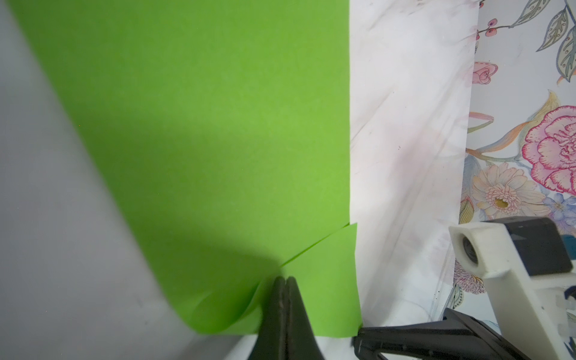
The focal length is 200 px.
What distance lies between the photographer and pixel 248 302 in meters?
0.087

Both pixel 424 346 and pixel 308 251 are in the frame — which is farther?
pixel 424 346

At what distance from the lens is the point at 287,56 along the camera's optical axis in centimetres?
8.3

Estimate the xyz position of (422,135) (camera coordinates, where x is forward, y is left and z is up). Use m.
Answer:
(0.227, -0.155, 0.042)

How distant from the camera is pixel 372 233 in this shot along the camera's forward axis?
0.160 meters

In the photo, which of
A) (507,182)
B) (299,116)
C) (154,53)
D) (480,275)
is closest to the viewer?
(154,53)

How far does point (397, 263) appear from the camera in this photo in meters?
0.207

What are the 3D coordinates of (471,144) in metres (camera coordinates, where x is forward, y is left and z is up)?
(0.479, -0.445, 0.069)

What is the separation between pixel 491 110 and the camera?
449mm

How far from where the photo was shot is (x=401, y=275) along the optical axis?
0.716ft

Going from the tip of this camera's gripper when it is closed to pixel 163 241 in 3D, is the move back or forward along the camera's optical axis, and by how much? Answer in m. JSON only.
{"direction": "back", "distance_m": 0.031}

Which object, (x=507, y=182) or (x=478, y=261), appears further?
(x=507, y=182)

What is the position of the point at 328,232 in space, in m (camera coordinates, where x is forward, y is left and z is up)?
(0.118, -0.026, -0.031)

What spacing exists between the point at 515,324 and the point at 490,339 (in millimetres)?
19

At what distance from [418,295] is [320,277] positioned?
0.248 m

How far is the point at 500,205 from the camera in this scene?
453mm

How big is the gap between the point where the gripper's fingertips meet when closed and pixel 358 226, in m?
0.075

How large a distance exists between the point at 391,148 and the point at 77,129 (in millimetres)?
187

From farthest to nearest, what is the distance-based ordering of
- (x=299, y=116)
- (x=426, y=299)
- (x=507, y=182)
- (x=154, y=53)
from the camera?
(x=507, y=182) → (x=426, y=299) → (x=299, y=116) → (x=154, y=53)

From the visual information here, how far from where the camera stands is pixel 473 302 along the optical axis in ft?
1.655

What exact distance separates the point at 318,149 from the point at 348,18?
0.073 metres

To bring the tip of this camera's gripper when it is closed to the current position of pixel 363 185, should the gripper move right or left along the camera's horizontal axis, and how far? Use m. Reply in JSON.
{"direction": "right", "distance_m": 0.057}

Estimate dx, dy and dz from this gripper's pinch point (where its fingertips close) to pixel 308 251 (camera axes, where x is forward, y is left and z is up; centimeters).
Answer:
(1.4, -1.3, 1.3)

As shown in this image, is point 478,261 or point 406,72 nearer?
point 478,261

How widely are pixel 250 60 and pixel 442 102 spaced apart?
0.307 metres

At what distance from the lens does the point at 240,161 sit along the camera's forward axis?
7.6 centimetres

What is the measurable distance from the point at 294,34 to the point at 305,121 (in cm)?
3.4
